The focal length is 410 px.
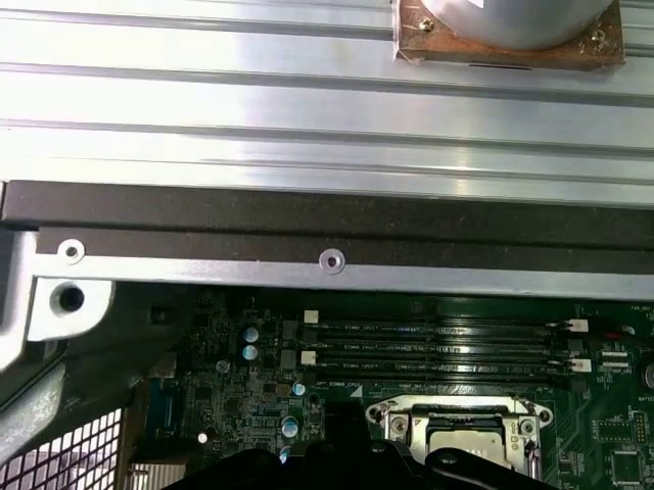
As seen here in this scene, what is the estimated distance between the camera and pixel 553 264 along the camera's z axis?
0.261ft

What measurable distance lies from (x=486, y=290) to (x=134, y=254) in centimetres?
6.8

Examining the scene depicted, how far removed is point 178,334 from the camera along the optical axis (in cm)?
16.7

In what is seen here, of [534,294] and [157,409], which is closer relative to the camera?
[534,294]

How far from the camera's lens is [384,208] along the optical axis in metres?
0.078

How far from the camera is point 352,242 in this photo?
0.257 feet

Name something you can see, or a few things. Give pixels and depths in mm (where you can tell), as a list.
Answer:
- cover [460,411]: 215 mm
- cpu [465,444]

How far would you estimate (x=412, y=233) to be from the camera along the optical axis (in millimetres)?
78

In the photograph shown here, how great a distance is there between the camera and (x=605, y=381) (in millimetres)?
224

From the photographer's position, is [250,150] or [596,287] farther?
[250,150]

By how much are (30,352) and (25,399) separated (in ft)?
0.049

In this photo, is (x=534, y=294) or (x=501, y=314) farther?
(x=501, y=314)

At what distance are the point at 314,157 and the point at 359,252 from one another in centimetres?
18.8

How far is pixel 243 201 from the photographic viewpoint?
3.06 inches

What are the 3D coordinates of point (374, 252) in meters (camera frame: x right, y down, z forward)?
(0.009, 0.001, 0.078)

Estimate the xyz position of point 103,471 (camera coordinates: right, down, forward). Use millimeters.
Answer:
(-91, 90, 162)

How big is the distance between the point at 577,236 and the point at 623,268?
0.012m

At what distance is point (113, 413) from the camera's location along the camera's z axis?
0.169m
